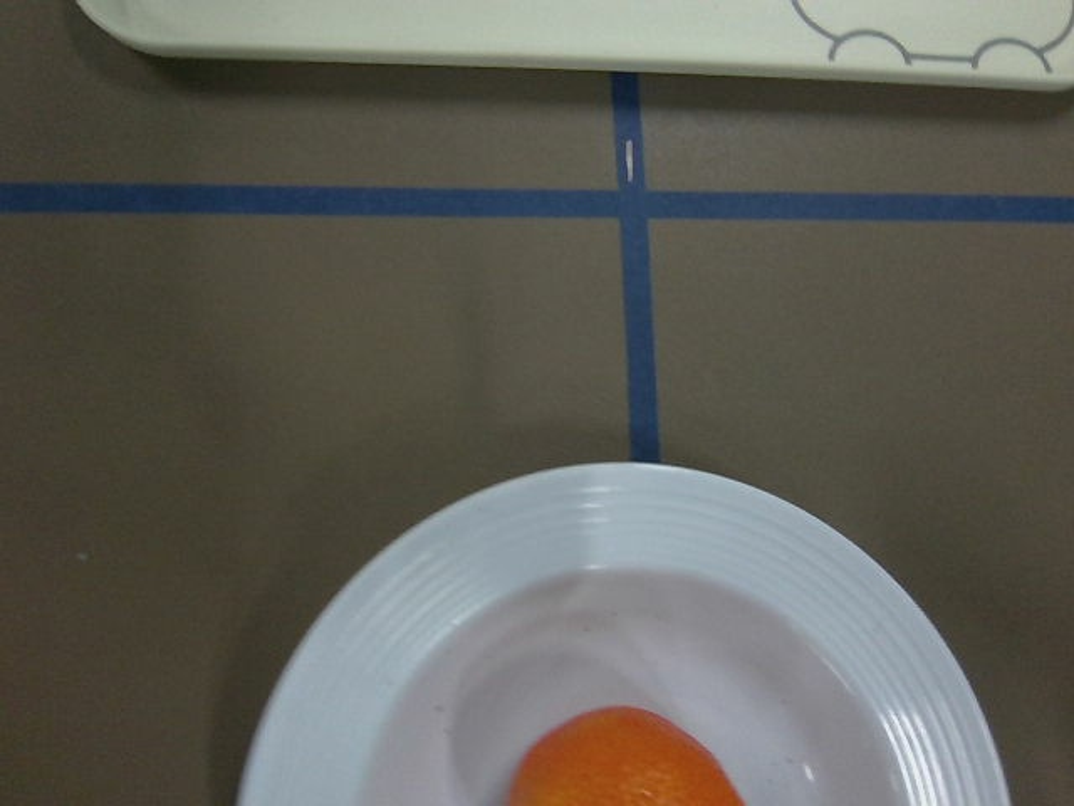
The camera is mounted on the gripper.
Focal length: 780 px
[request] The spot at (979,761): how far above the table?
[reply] 3.7 cm
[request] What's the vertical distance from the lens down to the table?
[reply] 26.0 cm
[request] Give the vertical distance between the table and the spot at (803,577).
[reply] 3.6 cm
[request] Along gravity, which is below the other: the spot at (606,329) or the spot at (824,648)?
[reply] the spot at (606,329)
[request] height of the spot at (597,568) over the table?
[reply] 3.2 cm
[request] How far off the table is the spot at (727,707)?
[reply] 1.8 cm
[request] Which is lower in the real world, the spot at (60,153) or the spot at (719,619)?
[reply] the spot at (60,153)
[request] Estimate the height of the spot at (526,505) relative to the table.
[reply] 3.8 cm
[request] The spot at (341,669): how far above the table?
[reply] 3.7 cm
